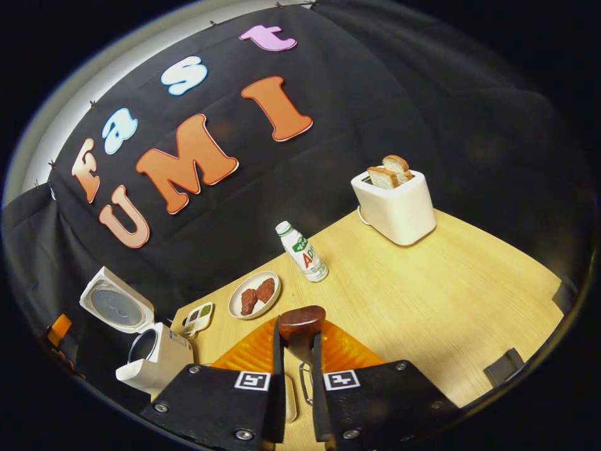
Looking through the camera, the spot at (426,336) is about 22.1 cm away.
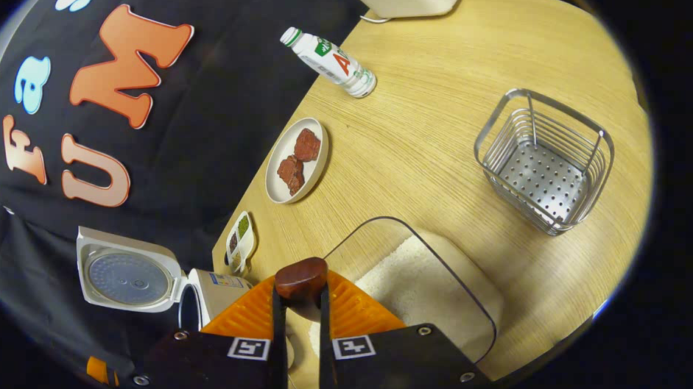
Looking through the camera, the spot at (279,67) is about 58.3 cm away.
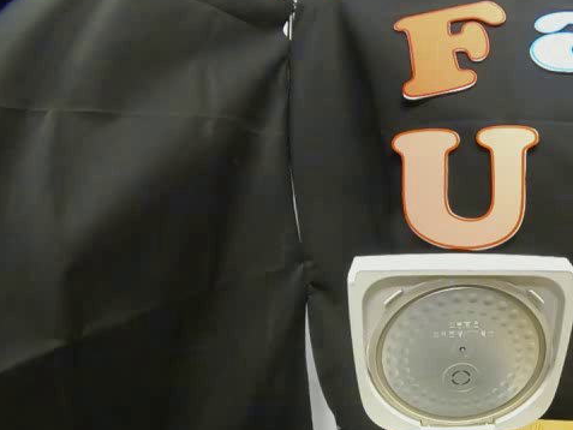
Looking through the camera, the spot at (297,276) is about 104.9 cm away.
